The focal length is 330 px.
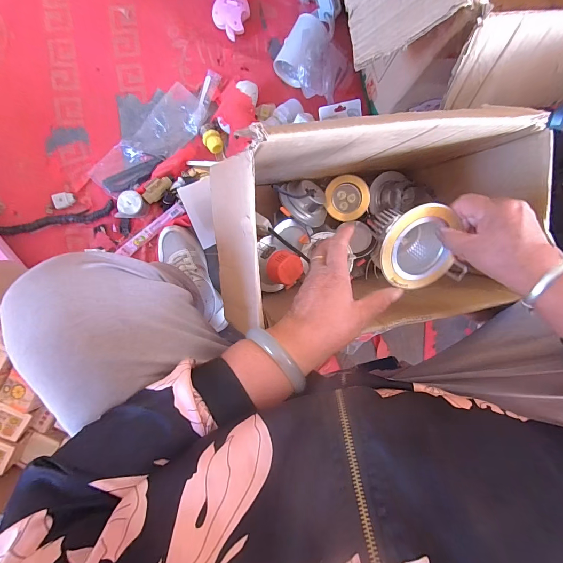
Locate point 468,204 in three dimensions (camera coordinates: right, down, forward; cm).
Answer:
(19.0, -7.8, 33.2)

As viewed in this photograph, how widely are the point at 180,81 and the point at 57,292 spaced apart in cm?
61.9

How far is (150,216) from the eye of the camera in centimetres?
71.5

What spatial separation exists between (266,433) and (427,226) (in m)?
0.306

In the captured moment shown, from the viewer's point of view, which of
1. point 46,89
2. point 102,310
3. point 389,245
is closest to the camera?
point 102,310

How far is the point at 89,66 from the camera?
703 millimetres

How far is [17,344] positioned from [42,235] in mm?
542

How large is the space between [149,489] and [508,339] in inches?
15.46

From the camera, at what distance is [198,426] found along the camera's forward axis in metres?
0.259

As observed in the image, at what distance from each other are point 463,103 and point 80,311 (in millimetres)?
578

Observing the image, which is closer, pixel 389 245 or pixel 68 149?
pixel 389 245

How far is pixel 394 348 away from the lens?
0.775 meters

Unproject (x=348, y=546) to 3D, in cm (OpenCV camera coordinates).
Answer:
(3.3, 13.1, 15.8)

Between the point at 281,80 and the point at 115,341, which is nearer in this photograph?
the point at 115,341

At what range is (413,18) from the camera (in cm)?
42.3

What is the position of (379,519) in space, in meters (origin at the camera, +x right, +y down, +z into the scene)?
(0.051, 0.124, 0.166)

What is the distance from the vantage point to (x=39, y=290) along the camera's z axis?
264 mm

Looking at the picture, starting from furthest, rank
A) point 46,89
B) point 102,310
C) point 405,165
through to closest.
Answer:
point 46,89 > point 405,165 > point 102,310

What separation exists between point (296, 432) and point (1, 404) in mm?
561

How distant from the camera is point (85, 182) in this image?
0.709 m

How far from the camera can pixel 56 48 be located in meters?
0.697

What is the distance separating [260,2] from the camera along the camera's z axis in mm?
722
